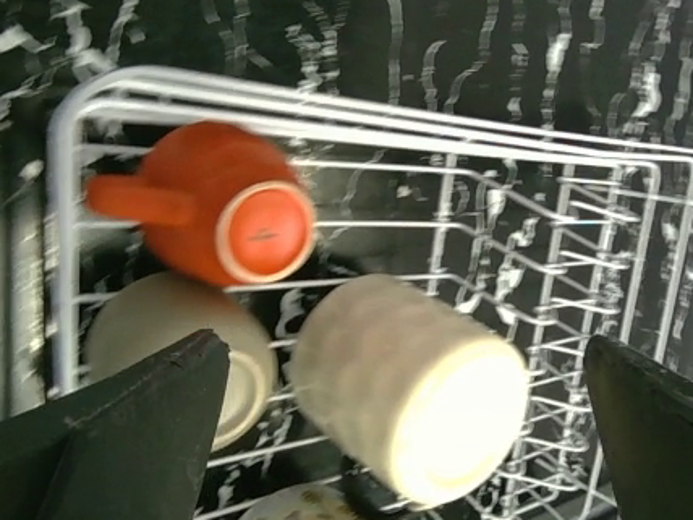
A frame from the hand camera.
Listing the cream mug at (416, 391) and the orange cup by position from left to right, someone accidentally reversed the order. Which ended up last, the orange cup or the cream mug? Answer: the orange cup
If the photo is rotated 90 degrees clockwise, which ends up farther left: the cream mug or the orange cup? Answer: the cream mug
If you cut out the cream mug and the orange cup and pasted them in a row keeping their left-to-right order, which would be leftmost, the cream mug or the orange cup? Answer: the orange cup
